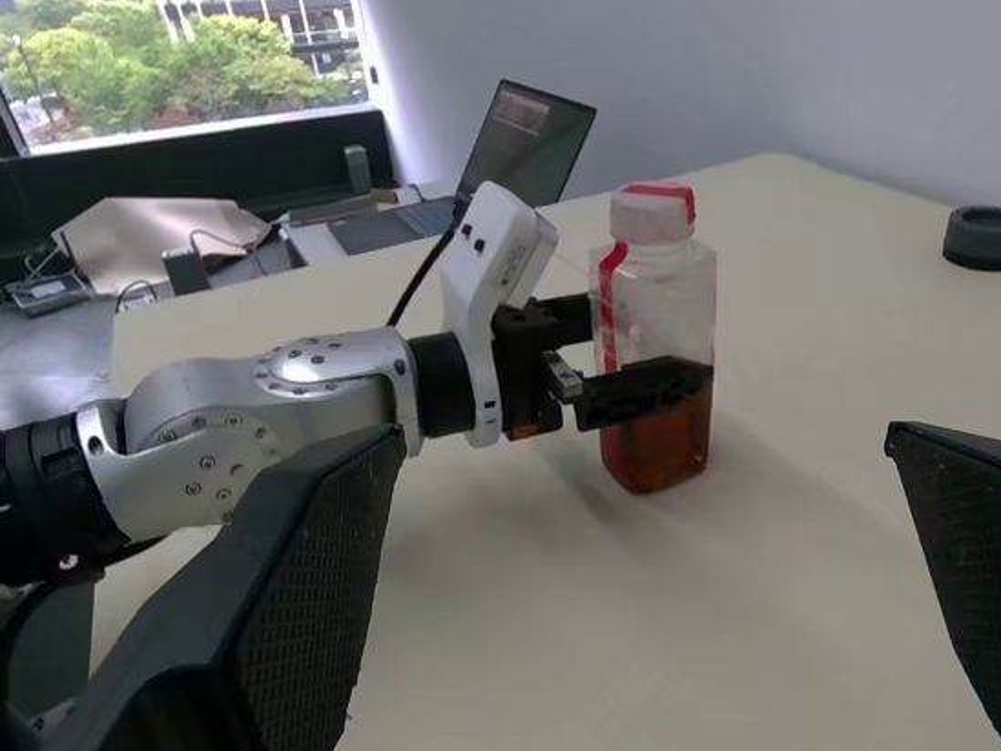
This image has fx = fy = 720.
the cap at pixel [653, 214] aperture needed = 3.8 cm.
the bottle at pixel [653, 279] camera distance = 32.8 cm.
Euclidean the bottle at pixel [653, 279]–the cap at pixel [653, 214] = 3.0 cm.
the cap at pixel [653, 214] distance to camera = 31.5 cm.
